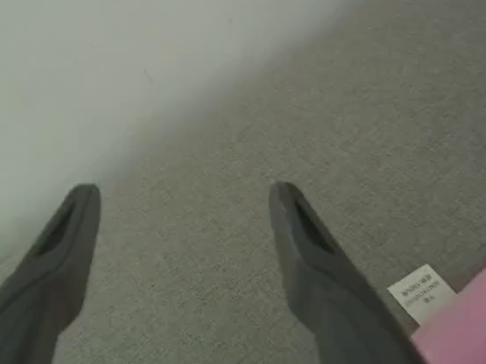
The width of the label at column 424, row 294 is 2.6 cm.
